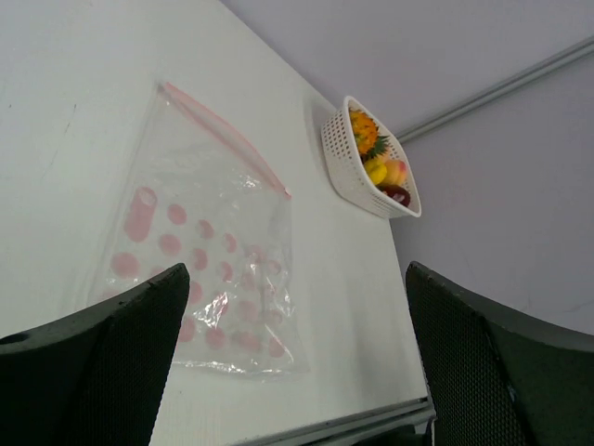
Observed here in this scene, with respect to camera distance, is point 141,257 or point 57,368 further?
point 141,257

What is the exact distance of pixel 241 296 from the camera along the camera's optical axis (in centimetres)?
44.7

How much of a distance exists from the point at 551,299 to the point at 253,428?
2.318 feet

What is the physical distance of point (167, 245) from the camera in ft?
1.272

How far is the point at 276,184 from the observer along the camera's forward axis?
23.19 inches

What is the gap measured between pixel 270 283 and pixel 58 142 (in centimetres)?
29.2

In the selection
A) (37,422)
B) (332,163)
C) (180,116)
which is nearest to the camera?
(37,422)

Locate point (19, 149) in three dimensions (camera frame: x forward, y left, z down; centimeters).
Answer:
(30.3, 23.2, -5.8)

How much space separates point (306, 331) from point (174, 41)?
45.2 cm

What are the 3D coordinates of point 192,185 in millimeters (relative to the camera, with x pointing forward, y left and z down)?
(444, 128, -42)

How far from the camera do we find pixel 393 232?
40.83 inches

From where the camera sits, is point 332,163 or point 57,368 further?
point 332,163

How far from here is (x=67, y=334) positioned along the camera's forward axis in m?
0.077

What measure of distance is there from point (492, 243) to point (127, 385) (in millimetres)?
934

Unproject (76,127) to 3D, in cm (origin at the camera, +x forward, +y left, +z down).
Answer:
(34.9, 21.2, -8.8)

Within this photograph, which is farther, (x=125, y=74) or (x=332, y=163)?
(x=332, y=163)

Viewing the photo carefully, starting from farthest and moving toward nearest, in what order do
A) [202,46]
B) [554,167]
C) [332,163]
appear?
1. [554,167]
2. [332,163]
3. [202,46]

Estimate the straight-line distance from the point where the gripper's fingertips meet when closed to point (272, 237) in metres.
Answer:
0.387

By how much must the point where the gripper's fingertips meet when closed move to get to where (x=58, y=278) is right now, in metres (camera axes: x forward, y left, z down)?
(0.145, 0.193, 0.030)

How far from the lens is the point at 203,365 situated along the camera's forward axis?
0.373m

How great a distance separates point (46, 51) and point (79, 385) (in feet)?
1.285

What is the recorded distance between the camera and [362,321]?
26.34 inches

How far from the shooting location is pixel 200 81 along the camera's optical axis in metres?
0.529

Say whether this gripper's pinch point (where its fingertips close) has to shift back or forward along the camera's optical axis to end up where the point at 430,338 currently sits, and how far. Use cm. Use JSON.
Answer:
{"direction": "back", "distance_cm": 2.9}

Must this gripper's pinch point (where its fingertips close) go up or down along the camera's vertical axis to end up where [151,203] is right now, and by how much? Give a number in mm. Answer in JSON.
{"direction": "up", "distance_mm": 36}

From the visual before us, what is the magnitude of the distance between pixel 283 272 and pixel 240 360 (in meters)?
0.150

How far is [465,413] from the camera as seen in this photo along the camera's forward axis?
0.095 meters
